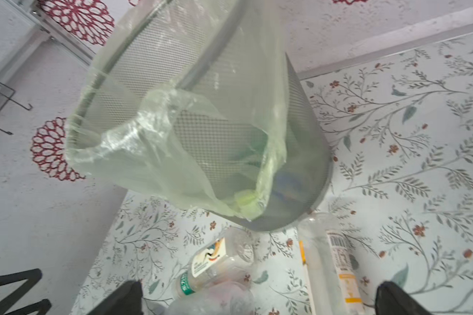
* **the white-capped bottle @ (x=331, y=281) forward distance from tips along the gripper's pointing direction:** 12.3 cm
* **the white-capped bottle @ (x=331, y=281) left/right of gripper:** Right
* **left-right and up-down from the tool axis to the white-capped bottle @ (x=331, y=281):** 8.2 cm to the right and 15.2 cm down
